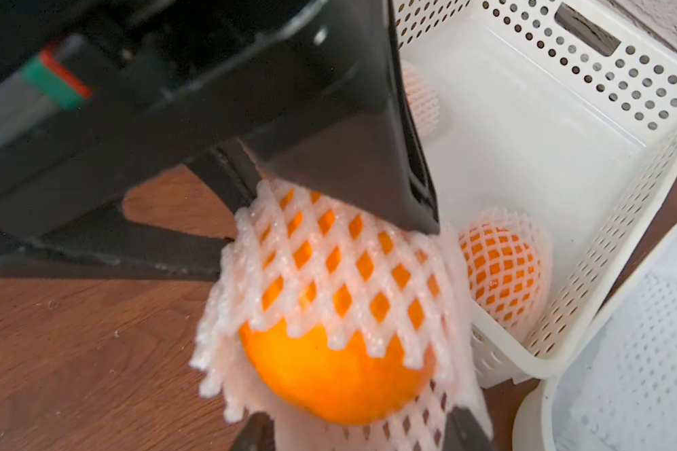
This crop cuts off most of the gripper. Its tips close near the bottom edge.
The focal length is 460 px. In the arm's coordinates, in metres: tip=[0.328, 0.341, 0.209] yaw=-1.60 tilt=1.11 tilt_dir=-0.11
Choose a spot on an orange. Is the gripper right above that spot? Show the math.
Orange: pixel (334, 376)
Going straight down, the gripper lands at: (360, 442)
Error right in the image ≈ -0.007 m
Error up in the image ≈ 0.010 m
Image right, in the arm's axes = (cos(yaw), sin(yaw)) = (cos(-1.60), sin(-1.60)) = (-0.029, -1.000)
Image up, in the arm's axes = (-sin(yaw), cos(yaw)) = (1.000, -0.029)
Move = error right × image right + error up × image up = -0.007 × (-0.029, -1.000) + 0.010 × (1.000, -0.029) = (0.010, 0.007) m
Goal = tip + move = (0.328, 0.341) + (0.010, 0.007) = (0.338, 0.348) m
Distance to move = √(0.010² + 0.007²) = 0.012 m
Lined up (within 0.02 m)? 0.012 < 0.02, so yes
